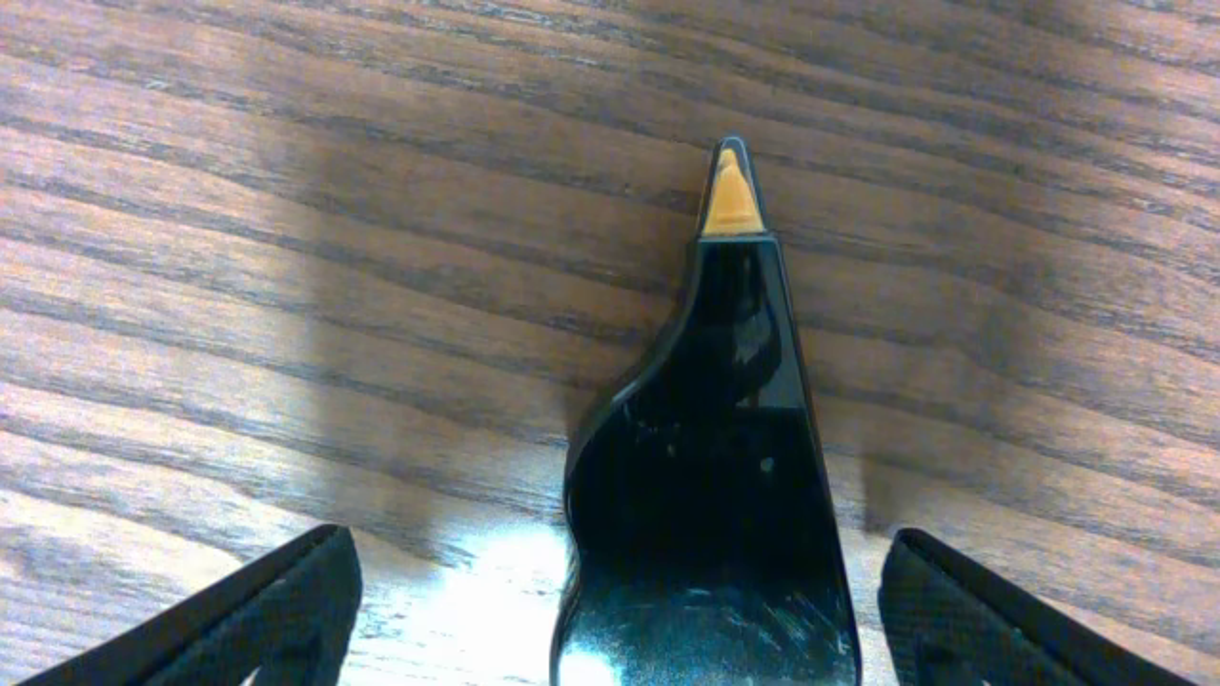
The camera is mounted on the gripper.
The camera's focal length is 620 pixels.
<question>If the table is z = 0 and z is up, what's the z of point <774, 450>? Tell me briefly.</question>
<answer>Its height is 16 millimetres.</answer>
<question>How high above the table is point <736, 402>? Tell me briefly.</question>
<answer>It's 15 millimetres up.</answer>
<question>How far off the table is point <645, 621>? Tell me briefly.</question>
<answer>Its height is 17 millimetres.</answer>
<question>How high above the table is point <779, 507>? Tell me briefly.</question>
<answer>It's 16 millimetres up.</answer>
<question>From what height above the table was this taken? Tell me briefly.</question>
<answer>The camera is at 96 millimetres.</answer>
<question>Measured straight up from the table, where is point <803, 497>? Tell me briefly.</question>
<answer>Its height is 16 millimetres.</answer>
